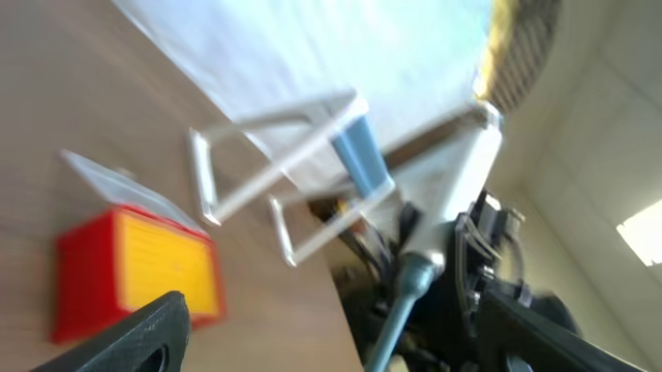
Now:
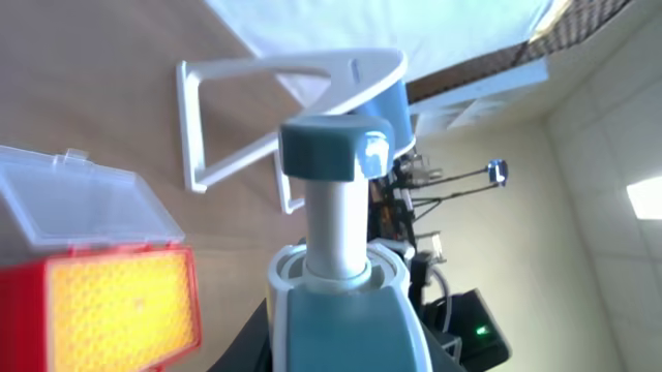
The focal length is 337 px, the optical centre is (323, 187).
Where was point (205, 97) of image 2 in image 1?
[212, 160]
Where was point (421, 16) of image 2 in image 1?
[379, 92]
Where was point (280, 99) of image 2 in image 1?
hidden
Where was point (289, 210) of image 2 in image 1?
[293, 262]
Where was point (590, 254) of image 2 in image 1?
[614, 312]
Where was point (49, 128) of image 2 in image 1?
[107, 156]
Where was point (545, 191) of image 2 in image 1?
[545, 253]
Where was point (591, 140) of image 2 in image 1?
[569, 195]
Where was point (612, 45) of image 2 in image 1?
[554, 113]
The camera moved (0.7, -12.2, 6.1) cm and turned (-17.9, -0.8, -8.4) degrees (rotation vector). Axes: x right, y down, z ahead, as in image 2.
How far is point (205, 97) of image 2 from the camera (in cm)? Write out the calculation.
Same point in image 1: (212, 160)
Lens distortion: small
Corrected for the turn = (212, 160) rotated by (17.9, 0.8, 8.4) degrees = (222, 31)
Parallax in y = 31 - 97 = -66 px
Pixels from centre = 31 - 187 = -156 px
Depth = (focal length × move down - pixels from centre × move ahead) / parallax = (337 × (-12.2) - (-156) × 6.1) / (-66) = (-4111.4 - (-951.6)) / (-66) = -3159.8 / (-66) = 47.9 cm
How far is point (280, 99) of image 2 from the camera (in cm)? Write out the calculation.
Same point in image 1: hidden, so can't triangulate
Depth by eye ≈ 81.5 cm
